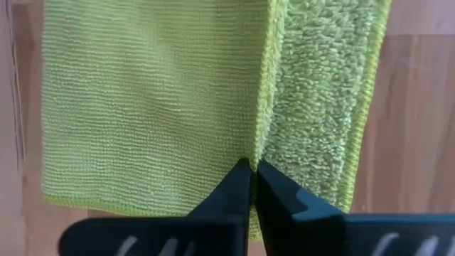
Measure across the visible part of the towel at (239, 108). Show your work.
Actual size ≈ 16.8 cm
Opposite edges: (43, 108), (367, 108)
Apparent size = 367 - 43 = 324 px
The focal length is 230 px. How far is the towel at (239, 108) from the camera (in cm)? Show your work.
Depth = focal length * actual size / apparent size = 230 * 16.8 / 324 = 11.9 cm
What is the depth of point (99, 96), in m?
0.122
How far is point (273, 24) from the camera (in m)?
0.099
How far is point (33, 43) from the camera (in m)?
0.133
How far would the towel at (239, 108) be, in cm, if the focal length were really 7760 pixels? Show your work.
Depth = focal length * actual size / apparent size = 7760 * 16.8 / 324 = 402.4 cm
